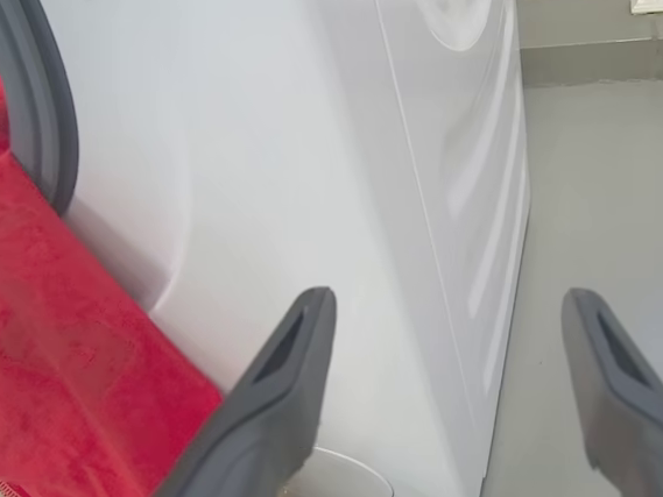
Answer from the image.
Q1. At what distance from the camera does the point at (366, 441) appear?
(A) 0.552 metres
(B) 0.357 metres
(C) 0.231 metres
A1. B

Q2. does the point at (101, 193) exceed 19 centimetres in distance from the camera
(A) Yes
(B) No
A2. A

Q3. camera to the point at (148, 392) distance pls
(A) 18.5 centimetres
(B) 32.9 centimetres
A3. B

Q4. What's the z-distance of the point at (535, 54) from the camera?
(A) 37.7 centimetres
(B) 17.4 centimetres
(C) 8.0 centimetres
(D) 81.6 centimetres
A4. D

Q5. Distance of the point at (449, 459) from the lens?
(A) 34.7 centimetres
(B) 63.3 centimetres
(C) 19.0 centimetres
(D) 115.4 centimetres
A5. A

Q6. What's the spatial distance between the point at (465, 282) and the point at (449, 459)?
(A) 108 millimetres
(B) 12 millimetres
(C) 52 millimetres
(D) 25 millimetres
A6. A

